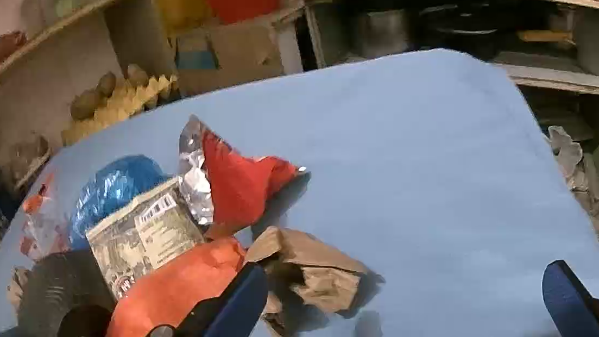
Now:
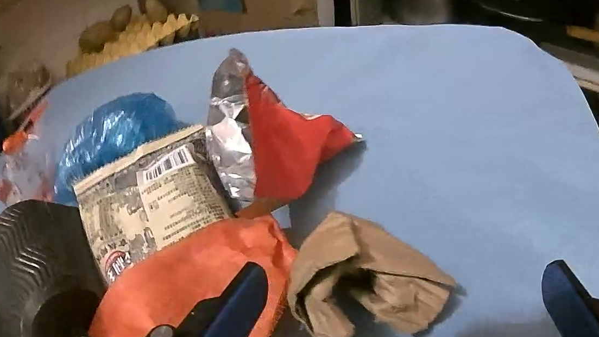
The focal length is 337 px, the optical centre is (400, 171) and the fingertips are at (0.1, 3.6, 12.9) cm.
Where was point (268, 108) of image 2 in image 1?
[223, 156]
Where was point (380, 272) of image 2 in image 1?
[302, 265]
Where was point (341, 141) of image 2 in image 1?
[286, 175]
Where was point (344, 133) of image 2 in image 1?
[288, 168]
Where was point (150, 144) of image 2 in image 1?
[142, 195]
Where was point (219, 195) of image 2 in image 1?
[195, 227]
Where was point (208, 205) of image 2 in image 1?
[188, 234]
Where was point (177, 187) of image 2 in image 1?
[165, 224]
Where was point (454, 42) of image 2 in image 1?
[392, 74]
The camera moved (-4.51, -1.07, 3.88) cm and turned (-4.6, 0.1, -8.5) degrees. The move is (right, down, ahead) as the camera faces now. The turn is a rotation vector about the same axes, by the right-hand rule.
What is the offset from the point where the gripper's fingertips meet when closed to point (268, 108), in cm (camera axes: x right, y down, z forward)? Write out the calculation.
Same point in image 1: (223, 156)
Lens distortion: too large to triangulate
Estimated depth ~ 14.5 cm
Right of the camera ~ -6.1 cm
Down from the camera ~ -2.9 cm
Offset = (right, down, depth) - fingertips = (-6.1, -2.9, 14.5) - (0.1, 3.6, 12.9) = (-6.2, -6.5, 1.6) cm
Would the fingertips close on that exact spot? no
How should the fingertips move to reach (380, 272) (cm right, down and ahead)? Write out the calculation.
Same point in image 1: (302, 265)
Lens distortion: too large to triangulate
Estimated depth ~ 11.5 cm
Right of the camera ~ -0.7 cm
Down from the camera ~ 3.6 cm
Offset = (right, down, depth) - fingertips = (-0.7, 3.6, 11.5) - (0.1, 3.6, 12.9) = (-0.8, 0.0, -1.4) cm
Would the fingertips close on that exact spot? yes
